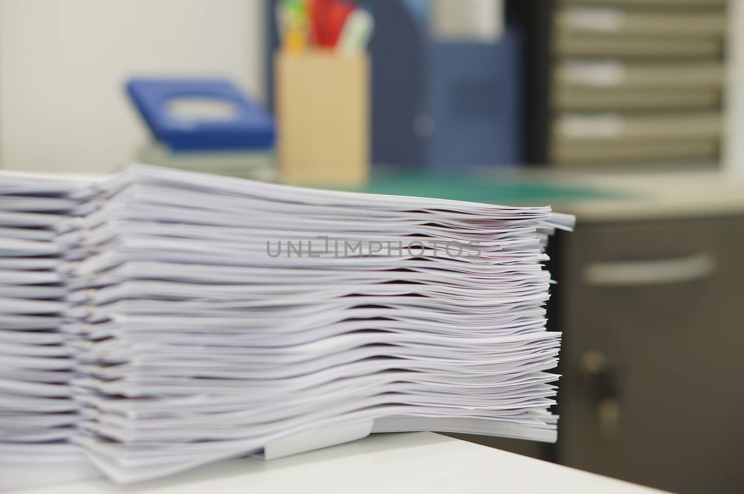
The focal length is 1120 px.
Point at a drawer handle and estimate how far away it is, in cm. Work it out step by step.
Pixel: (650, 272)
Edges: (583, 276), (714, 266)
Apparent size = √((714 - 583)² + (276 - 266)²) = 131 px
True size ≈ 11.9 cm
Depth = focal length × true size / apparent size = 1120 × 11.9 / 131 = 101.7 cm
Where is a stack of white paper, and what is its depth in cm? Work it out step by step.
Pixel: (297, 318)
Edges: (66, 318), (542, 314)
Apparent size = √((542 - 66)² + (318 - 314)²) = 476 px
True size ≈ 23.2 cm
Depth = focal length × true size / apparent size = 1120 × 23.2 / 476 = 54.6 cm
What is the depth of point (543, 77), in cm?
124.3
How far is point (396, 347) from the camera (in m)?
0.57
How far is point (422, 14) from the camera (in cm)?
118.1
